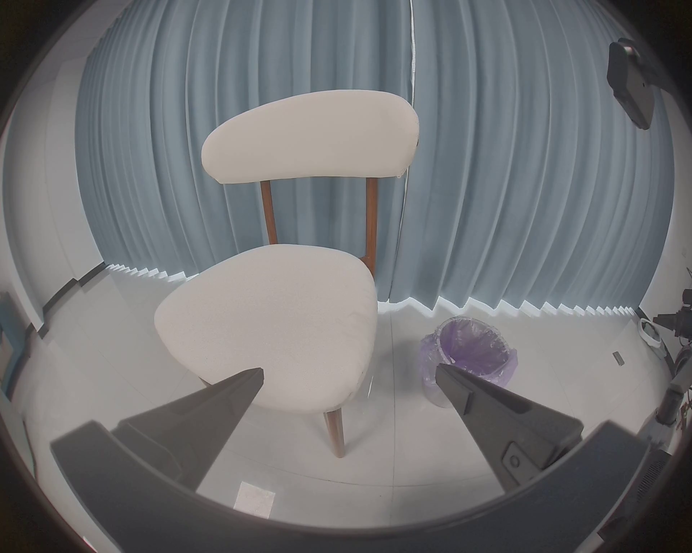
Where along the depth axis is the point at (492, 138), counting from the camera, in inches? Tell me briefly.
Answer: The estimated depth of the point at (492, 138) from the camera is 19.4 in.
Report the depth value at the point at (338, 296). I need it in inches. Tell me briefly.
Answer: Looking through the camera, the point at (338, 296) is about 11.8 in away.
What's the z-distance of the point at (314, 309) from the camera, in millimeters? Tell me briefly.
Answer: The camera is separated from the point at (314, 309) by 273 mm.
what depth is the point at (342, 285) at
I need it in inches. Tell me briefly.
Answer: The distance between the lens and the point at (342, 285) is 12.8 in.
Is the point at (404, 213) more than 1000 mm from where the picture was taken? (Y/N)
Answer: N
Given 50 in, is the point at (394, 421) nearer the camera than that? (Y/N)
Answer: Y
